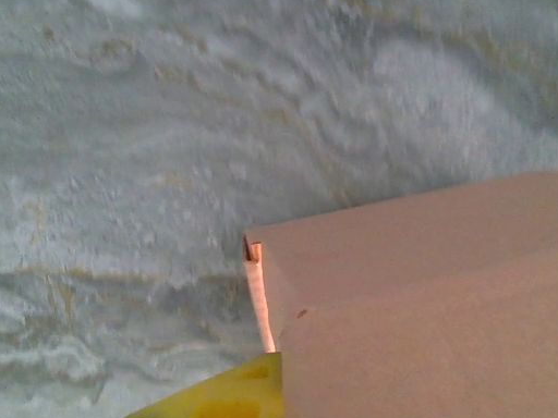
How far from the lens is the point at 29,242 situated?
8.22 inches

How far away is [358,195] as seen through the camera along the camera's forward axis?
225 millimetres

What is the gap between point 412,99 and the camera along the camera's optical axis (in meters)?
0.228

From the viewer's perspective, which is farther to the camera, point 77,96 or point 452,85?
point 452,85

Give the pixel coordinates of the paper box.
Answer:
[451,324]

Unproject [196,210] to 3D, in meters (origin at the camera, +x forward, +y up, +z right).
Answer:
(0.217, -0.001, -0.042)

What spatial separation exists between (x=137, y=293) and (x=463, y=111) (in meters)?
0.197

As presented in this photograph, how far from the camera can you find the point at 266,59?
21.9 cm

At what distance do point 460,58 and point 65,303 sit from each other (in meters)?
0.242

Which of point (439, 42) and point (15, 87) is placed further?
point (439, 42)

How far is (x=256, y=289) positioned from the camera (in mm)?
216

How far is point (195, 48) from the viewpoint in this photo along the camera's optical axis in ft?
0.707

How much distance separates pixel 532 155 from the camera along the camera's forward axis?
0.236 meters

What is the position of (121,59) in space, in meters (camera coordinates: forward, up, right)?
(0.212, 0.074, -0.078)

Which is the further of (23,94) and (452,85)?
(452,85)

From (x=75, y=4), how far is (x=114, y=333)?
163 mm

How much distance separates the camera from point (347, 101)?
0.736 feet

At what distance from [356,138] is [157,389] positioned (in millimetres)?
165
